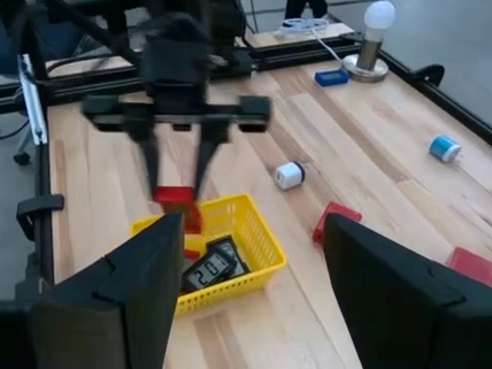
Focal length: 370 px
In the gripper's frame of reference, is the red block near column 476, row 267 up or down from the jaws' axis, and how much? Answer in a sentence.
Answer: The up/down offset of the red block near column 476, row 267 from the tool axis, in the gripper frame, is 8.3 inches down.
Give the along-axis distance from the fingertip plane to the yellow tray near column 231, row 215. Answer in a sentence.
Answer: The approach-axis offset between the TCP and the yellow tray is 13.1 inches.
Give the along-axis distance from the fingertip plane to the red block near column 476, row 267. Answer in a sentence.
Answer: The approach-axis offset between the TCP and the red block near column 476, row 267 is 10.6 inches.
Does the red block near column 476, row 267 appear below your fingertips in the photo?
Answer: Yes.
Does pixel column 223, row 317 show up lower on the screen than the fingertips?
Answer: Yes.
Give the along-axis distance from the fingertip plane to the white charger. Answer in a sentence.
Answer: The approach-axis offset between the TCP and the white charger is 16.2 inches.
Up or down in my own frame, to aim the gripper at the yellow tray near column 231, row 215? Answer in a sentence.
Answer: To aim directly at the yellow tray near column 231, row 215, the end effector must shift, in its own frame, down.
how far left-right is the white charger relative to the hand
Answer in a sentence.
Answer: Lining my fingers up with the white charger takes a sideways move of 3.5 inches to the right.
